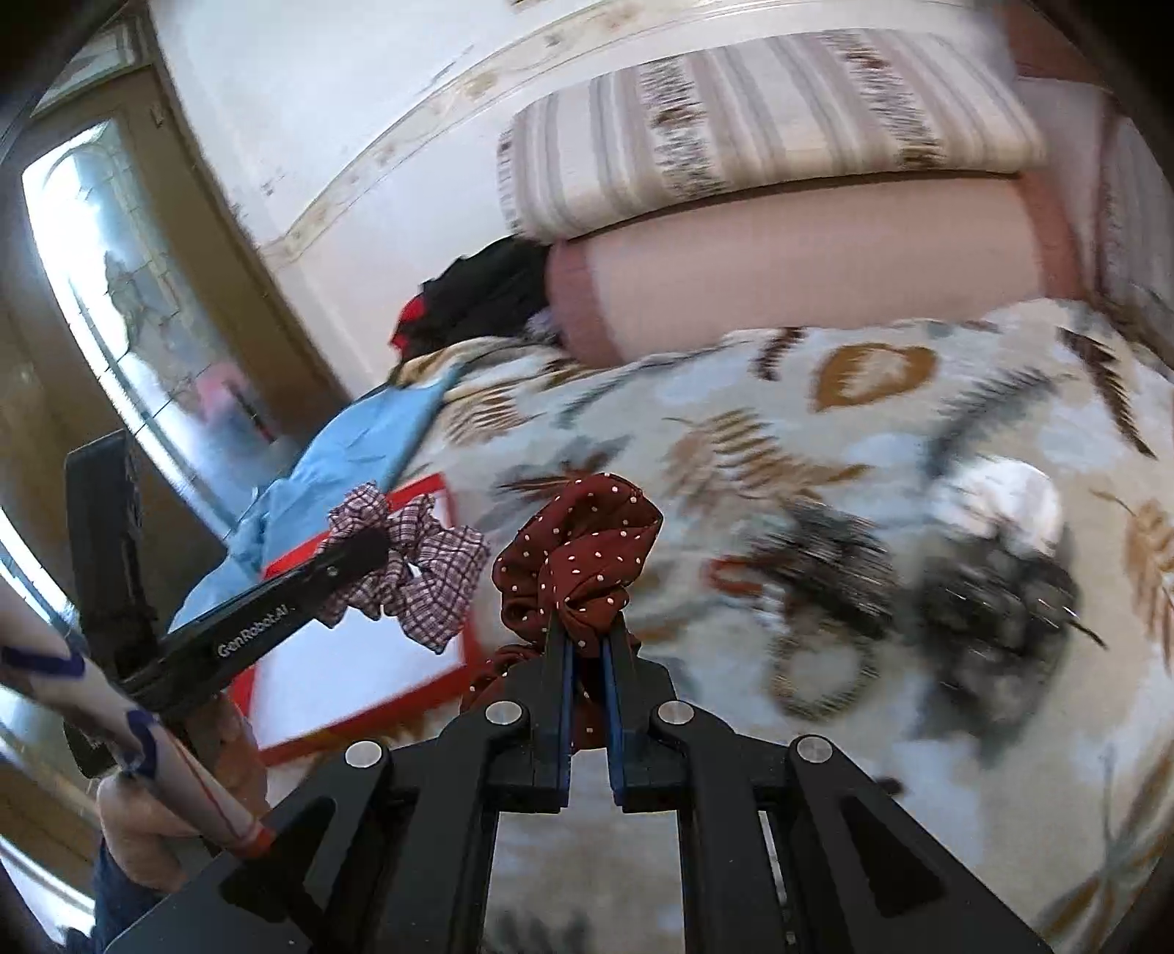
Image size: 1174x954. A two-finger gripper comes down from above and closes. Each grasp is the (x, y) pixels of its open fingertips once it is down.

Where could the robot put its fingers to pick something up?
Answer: [[848, 645], [889, 537]]

